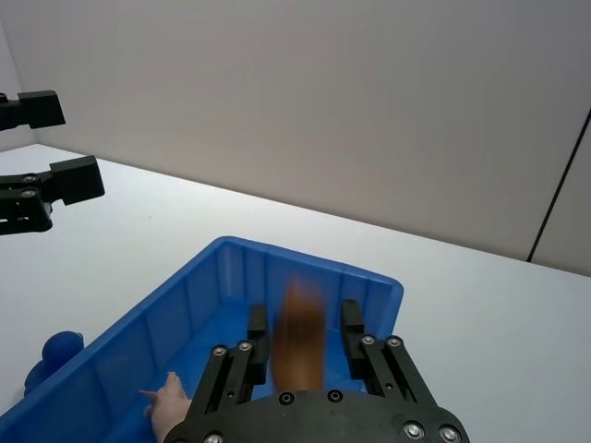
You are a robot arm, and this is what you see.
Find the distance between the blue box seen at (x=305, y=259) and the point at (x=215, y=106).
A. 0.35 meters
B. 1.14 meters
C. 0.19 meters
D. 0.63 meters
A

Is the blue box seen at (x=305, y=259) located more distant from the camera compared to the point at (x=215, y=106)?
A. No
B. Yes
A

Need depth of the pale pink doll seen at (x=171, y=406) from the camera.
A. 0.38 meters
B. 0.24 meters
B

